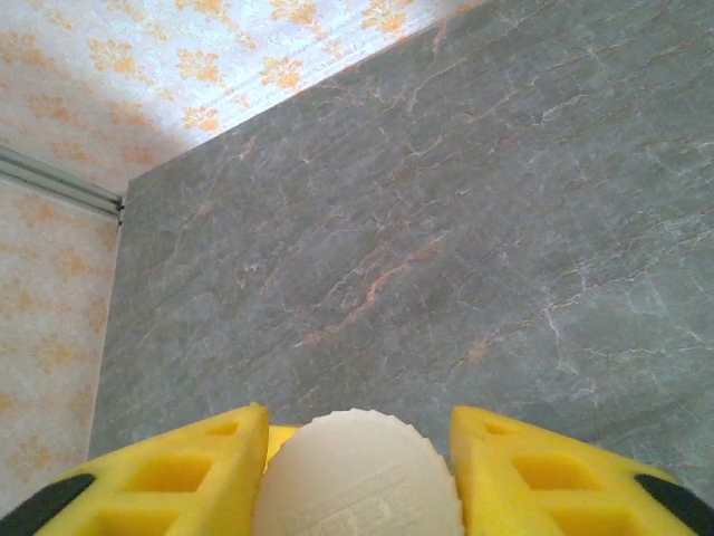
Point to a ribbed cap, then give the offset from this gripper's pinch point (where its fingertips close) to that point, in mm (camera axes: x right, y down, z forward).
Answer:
(357, 480), offset (-1, 3, -17)

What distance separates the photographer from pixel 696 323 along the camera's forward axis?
0.912 feet

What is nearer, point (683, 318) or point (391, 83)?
point (683, 318)

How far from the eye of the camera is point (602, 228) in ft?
1.059

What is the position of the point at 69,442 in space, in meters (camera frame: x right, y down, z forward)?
(-0.427, 0.261, 0.632)

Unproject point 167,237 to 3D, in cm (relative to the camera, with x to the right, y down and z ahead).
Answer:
(-27.4, -3.8, 61.5)

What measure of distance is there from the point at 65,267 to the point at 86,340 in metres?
0.119

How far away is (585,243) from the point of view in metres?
0.326

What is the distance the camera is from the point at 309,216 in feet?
1.580

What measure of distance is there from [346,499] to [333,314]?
35.7 centimetres

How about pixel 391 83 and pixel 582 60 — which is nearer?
pixel 582 60

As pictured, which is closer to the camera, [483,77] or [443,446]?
[443,446]

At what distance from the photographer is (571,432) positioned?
0.977 ft

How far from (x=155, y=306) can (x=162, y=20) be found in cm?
34.6

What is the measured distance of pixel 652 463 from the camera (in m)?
0.271

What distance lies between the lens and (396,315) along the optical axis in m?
0.393

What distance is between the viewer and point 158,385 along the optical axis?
0.539m
